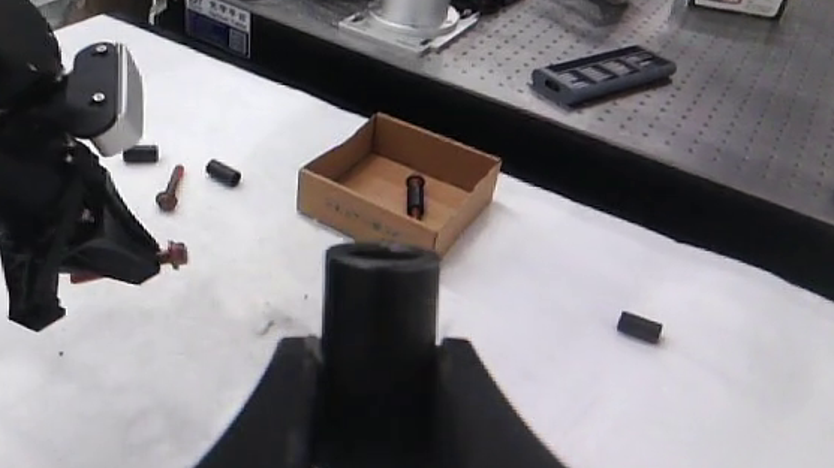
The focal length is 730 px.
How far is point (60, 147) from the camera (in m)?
0.392
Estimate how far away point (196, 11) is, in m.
1.034
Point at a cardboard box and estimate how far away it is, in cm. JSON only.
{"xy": [334, 192], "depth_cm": 67.8}
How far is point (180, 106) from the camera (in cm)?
85.4
